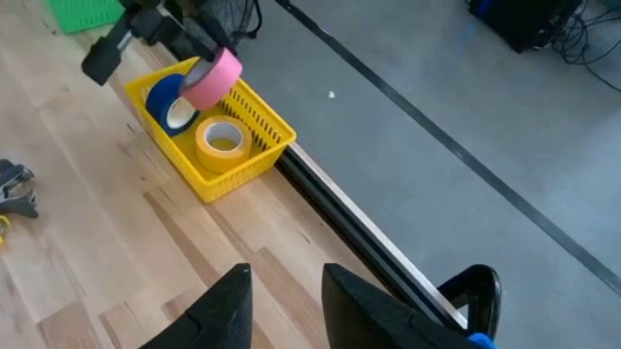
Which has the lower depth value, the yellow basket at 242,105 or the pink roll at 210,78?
The pink roll.
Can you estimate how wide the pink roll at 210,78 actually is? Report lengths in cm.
5.8 centimeters.
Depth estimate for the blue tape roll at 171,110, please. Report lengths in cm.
39.7 centimeters.
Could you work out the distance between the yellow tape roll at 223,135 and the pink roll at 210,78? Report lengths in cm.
8.7 centimeters.
